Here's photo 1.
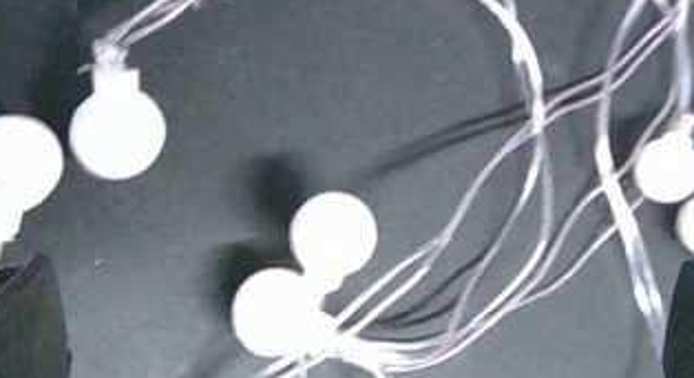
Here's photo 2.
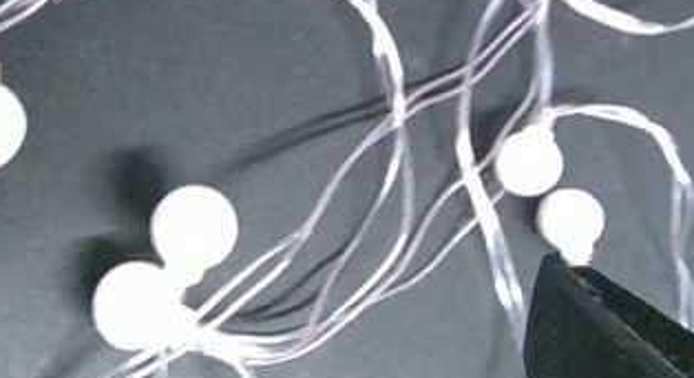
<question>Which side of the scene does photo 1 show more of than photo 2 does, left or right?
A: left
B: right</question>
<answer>A</answer>
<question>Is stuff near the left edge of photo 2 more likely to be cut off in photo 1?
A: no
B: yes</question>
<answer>A</answer>
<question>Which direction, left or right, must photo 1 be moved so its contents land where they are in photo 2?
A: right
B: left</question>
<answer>B</answer>
